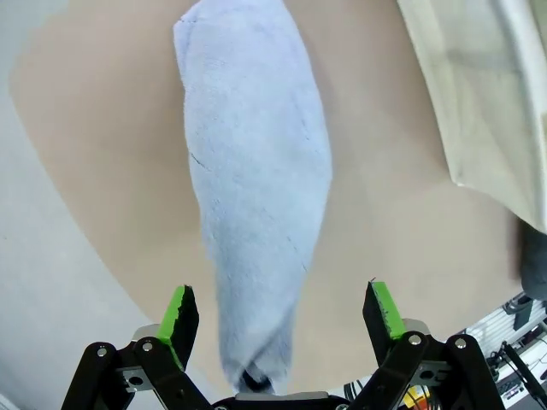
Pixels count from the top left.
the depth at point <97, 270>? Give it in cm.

Estimated at 129.8 cm.

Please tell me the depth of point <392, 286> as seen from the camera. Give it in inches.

Roughly 13.7 in.

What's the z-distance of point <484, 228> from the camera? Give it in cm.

About 32.9 cm.

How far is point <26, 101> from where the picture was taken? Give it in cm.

Its depth is about 21.8 cm.

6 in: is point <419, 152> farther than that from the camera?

Yes.

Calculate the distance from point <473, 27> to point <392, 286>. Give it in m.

Somewhere around 0.292 m.

